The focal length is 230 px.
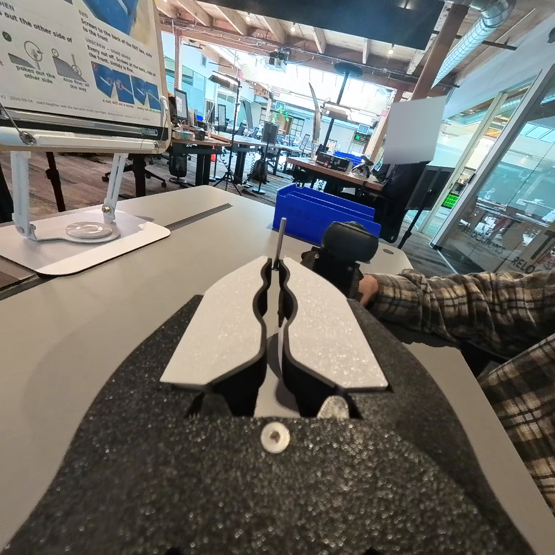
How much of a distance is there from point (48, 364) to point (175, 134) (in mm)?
2419

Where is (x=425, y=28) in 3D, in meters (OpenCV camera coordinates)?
(1.937, -3.259, 3.044)

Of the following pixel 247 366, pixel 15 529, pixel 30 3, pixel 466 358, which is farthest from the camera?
pixel 466 358

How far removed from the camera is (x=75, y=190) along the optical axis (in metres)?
2.383

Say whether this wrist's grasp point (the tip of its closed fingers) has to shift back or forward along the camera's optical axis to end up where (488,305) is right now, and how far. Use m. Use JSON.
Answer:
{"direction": "forward", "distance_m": 0.219}

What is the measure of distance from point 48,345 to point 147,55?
0.442 m

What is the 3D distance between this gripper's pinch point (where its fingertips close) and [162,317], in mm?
212

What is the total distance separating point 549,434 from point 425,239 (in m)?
4.840

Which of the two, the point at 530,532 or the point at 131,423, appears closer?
the point at 131,423

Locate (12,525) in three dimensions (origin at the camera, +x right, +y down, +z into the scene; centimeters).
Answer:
(-15.1, 14.2, 13.3)

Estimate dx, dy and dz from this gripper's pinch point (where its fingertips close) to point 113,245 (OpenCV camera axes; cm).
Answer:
(-27.1, -4.3, 24.3)

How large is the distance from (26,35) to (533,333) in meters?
0.711

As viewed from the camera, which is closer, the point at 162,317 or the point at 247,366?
the point at 247,366

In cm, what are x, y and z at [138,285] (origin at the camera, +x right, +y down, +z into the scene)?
(-19.5, 1.1, 32.8)

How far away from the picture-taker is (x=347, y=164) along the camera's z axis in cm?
199.8

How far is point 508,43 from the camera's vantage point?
12.523 feet

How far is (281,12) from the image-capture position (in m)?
3.446

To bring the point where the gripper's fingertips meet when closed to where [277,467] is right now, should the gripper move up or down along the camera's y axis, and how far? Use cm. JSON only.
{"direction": "down", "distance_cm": 4.7}

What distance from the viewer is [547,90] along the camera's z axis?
110.86 inches

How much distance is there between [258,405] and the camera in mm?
226

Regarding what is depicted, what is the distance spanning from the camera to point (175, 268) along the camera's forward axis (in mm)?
384

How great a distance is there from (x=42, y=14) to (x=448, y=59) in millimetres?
5768

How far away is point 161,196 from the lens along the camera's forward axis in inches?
26.09

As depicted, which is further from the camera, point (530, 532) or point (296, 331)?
point (530, 532)

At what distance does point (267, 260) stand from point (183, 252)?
35.7 centimetres

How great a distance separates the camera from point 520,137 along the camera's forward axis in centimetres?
300.5

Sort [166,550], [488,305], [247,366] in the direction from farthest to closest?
[488,305] → [247,366] → [166,550]
